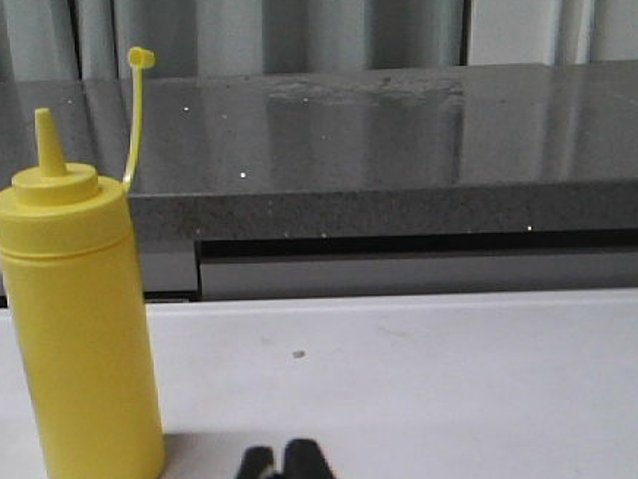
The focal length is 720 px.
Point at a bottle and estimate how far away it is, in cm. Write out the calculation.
Position in the image: (62, 223)
Edges: (13, 317), (143, 294)
Apparent span = √((143 − 13)² + (317 − 294)²) = 132 px
True span ≈ 6.0 cm
Distance from the camera = focal length × true span / apparent span = 720 × 6.0 / 132 = 32.7 cm
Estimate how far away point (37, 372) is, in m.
0.344
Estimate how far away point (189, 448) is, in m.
0.423
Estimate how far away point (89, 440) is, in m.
0.360
